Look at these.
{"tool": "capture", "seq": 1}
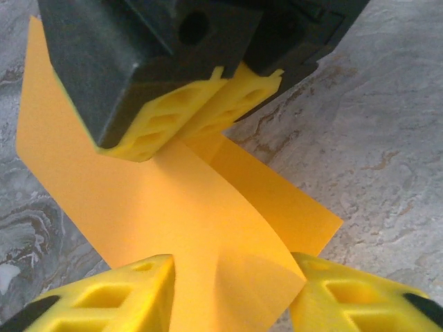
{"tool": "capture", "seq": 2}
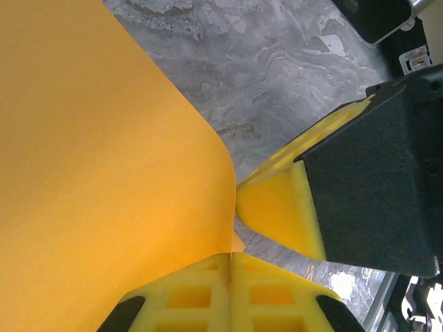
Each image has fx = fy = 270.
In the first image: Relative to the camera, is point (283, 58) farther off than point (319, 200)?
no
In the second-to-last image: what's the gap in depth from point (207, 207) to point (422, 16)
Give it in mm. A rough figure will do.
roughly 29 millimeters
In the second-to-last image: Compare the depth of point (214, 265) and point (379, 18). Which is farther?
point (379, 18)
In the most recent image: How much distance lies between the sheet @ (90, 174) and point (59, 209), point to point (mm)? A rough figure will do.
roughly 19 millimeters
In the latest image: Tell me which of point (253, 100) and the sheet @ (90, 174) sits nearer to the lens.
the sheet @ (90, 174)
